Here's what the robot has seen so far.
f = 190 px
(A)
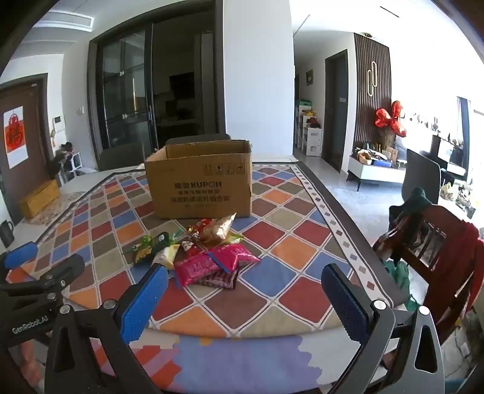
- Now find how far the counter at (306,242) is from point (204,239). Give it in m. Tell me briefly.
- About 0.195 m apart.
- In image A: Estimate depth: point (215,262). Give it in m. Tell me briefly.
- It's 0.282 m away.
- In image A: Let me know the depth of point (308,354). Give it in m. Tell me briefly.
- Looks like 0.165 m.
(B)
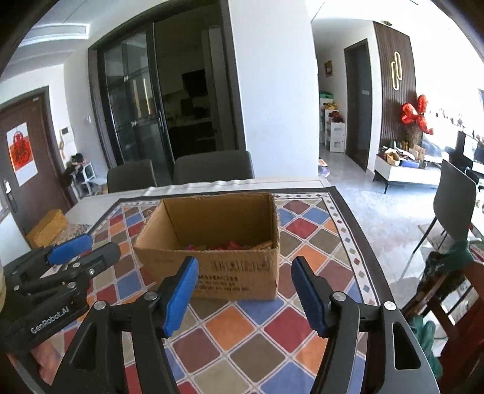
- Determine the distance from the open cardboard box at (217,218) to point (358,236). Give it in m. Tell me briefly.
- It comes to 0.356 m.
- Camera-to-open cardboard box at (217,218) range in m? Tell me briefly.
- Around 0.387 m.
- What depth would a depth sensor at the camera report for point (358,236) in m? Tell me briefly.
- The camera is 0.417 m from point (358,236).
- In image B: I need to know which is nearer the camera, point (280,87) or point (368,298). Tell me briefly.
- Closer: point (368,298)
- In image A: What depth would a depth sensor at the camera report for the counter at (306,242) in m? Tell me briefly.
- That's 0.348 m.
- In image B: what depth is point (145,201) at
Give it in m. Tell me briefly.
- About 0.723 m from the camera.
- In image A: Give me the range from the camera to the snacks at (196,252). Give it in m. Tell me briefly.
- Around 0.315 m.
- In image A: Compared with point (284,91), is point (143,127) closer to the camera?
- no
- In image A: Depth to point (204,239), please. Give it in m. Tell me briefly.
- Looks like 0.342 m.
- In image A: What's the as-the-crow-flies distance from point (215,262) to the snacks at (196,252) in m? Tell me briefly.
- Roughly 0.051 m in a straight line.
